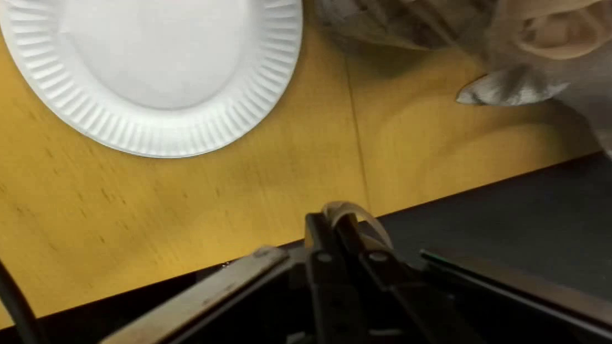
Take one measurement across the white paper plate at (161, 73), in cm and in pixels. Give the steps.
Real size: about 21.7 cm
Edge pixels: (25, 78), (289, 78)
Size in pixels = 289 - 25 = 264 px
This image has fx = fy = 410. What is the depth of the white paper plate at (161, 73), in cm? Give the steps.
Distance = focal length * real size / size in pixels = 410 * 21.7 / 264 = 33.7 cm
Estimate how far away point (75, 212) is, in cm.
42.8
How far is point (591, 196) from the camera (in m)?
0.451
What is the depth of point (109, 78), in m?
0.340
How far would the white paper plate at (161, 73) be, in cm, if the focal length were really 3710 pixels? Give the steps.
Distance = focal length * real size / size in pixels = 3710 * 21.7 / 264 = 305.0 cm
